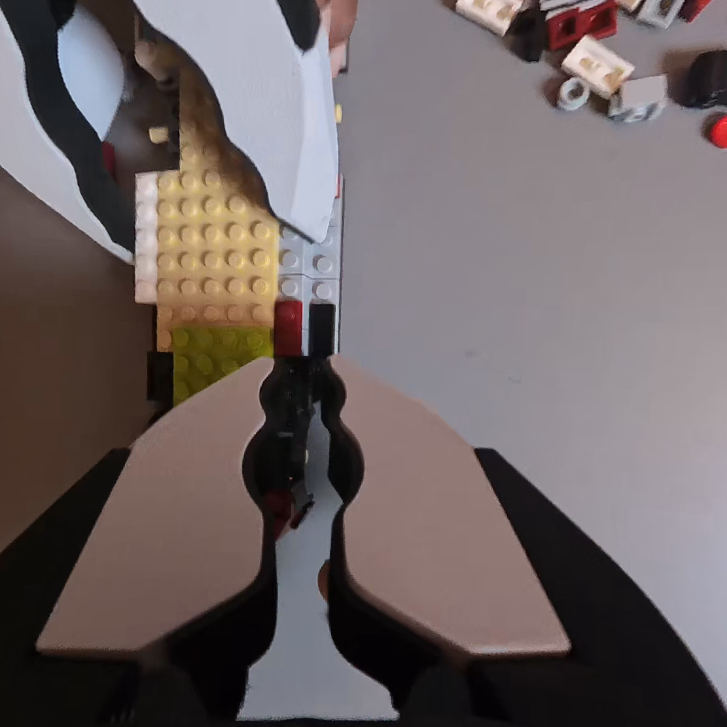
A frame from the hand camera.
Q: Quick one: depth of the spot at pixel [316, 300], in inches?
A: 6.5
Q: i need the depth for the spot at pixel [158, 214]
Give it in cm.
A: 16.2
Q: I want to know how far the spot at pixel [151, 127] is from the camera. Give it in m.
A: 0.171
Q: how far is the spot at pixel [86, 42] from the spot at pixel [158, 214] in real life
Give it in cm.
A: 4.8
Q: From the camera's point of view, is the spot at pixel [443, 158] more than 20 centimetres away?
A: no
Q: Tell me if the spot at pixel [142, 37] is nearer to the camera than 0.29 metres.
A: yes
